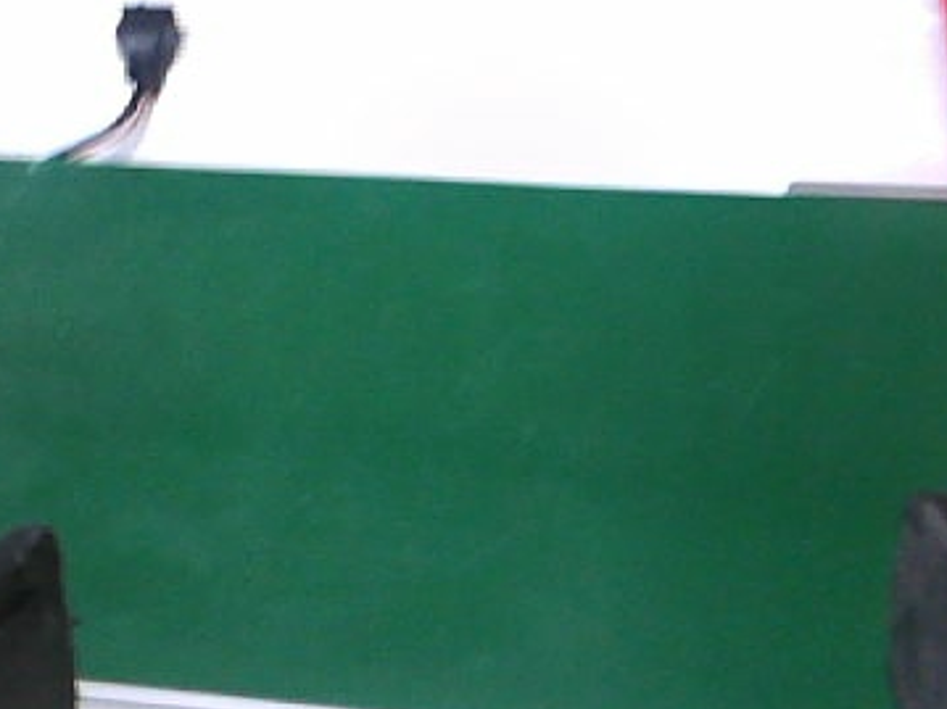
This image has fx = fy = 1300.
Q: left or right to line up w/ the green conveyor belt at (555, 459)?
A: right
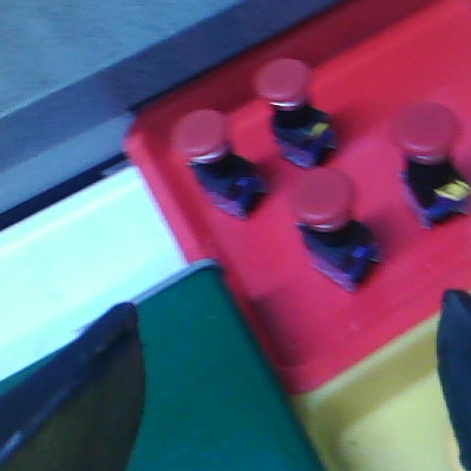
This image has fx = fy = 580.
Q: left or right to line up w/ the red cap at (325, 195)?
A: right
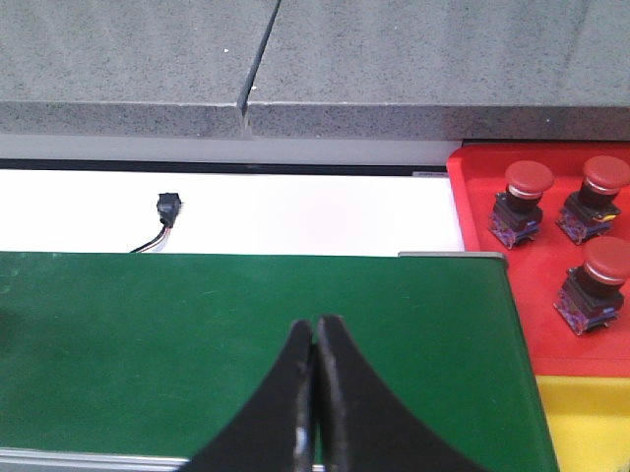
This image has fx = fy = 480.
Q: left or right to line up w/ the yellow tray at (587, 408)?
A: right
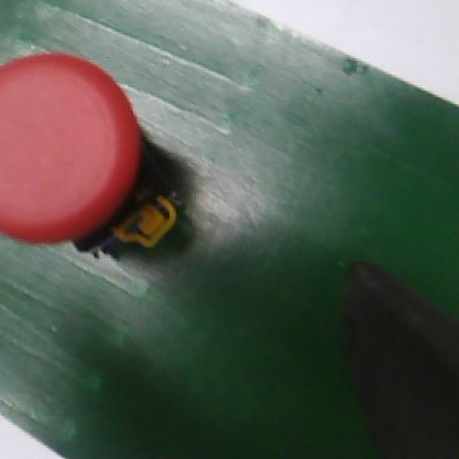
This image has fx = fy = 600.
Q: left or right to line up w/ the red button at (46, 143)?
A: left
